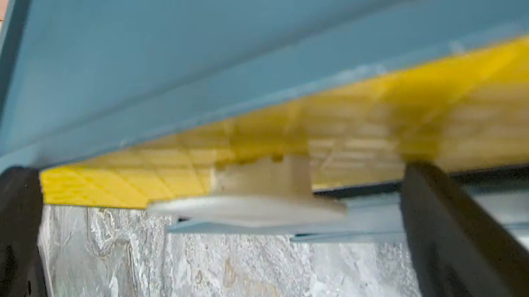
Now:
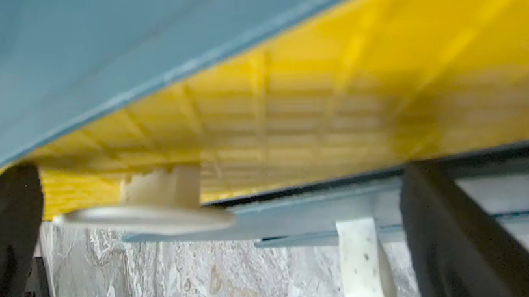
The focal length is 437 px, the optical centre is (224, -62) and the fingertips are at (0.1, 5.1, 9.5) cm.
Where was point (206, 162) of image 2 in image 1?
[322, 151]
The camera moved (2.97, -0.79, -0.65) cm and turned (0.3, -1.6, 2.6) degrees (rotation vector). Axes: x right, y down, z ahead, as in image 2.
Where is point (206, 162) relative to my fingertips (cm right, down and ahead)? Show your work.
Same point in image 1: (322, 151)
Lens distortion: small
Without the rotation = (322, 151) rotated by (-0.3, 1.6, -2.6) degrees = (345, 150)
Disparity in x = 345 - 206 = 139 px
Pixels from centre = 345 - 224 = 121 px
Depth = (focal length * move right - pixels from centre * move ahead) / disparity = (437 * 2.97 - 121 * (-0.65)) / 139 = (1297.89 - (-78.65)) / 139 = 1376.54 / 139 = 9.9 cm
Right of the camera ≈ -0.4 cm
Down from the camera ≈ 4.7 cm
From the fingertips = (right, down, depth) - fingertips = (-0.4, 4.7, 9.9) - (0.1, 5.1, 9.5) = (-0.5, -0.4, 0.4) cm
Between the fingers? maybe
